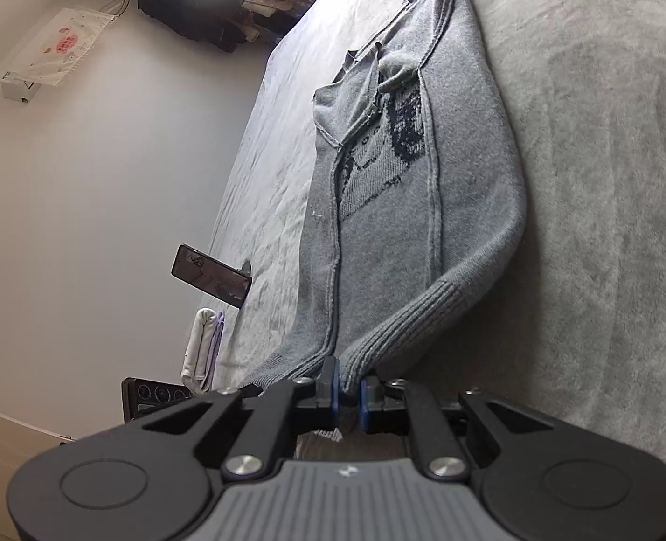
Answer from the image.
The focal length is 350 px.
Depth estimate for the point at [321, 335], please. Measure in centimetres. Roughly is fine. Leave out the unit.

32

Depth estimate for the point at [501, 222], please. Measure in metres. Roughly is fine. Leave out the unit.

0.17

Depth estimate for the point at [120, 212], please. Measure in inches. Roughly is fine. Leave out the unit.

65

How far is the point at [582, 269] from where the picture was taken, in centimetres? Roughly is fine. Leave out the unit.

13

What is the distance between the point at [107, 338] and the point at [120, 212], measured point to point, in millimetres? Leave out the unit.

682

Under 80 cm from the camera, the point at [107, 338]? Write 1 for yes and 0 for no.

0

